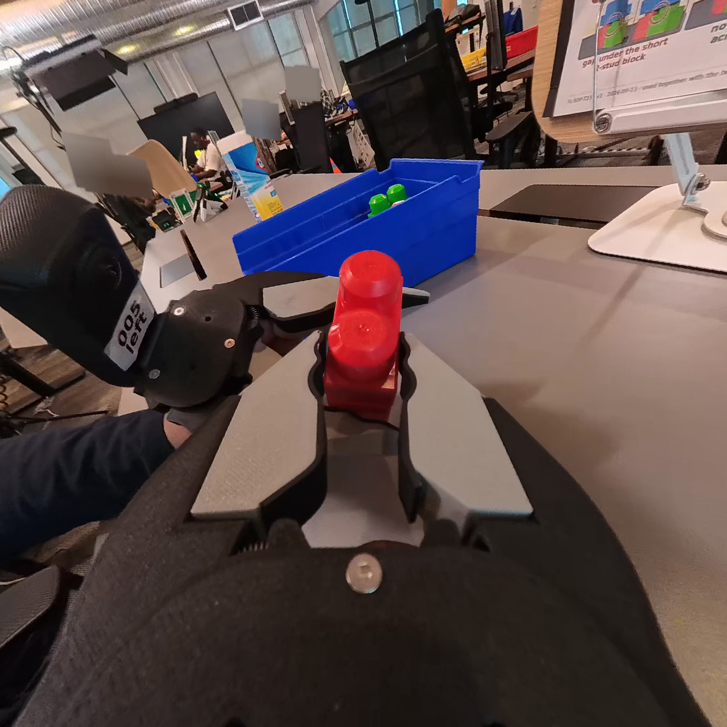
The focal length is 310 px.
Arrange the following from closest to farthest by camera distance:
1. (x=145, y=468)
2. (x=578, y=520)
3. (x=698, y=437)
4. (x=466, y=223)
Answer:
(x=578, y=520)
(x=698, y=437)
(x=145, y=468)
(x=466, y=223)

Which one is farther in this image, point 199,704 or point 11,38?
point 11,38

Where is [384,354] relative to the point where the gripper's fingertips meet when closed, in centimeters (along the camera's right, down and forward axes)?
(0.8, 1.1, -3.8)

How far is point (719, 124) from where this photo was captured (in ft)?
0.633

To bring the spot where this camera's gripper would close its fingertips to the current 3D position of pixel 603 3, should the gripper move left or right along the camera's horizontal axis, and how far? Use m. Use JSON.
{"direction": "right", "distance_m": 0.169}

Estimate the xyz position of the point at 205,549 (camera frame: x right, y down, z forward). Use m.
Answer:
(-0.029, 0.034, 0.056)

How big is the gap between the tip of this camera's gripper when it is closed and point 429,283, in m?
0.255

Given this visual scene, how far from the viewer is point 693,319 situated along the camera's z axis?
22.5cm

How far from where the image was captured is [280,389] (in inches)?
3.80

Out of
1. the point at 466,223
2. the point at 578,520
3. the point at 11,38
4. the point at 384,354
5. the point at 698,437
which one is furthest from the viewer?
the point at 11,38

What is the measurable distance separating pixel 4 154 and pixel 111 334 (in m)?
6.832

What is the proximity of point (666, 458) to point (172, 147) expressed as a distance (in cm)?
681.3

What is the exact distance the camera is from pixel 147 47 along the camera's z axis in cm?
470.7

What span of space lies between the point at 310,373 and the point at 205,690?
0.248 feet

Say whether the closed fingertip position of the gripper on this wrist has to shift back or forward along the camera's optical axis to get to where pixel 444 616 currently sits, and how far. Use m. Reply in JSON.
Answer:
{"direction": "back", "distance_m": 0.108}

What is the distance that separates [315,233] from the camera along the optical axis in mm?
487

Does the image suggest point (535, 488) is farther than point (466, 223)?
No

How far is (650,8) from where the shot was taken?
0.654 ft

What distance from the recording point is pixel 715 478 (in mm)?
156

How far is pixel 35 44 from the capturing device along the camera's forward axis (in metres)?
3.857

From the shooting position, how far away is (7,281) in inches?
3.68

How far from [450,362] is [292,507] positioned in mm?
228

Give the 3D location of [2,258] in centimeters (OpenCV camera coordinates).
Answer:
(-10.9, -3.2, 9.3)

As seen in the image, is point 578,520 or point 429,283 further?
point 429,283

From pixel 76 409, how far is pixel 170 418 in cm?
273.3

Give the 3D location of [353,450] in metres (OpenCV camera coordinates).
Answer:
(-0.005, 0.043, 0.150)

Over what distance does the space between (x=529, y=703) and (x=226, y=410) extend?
0.272ft
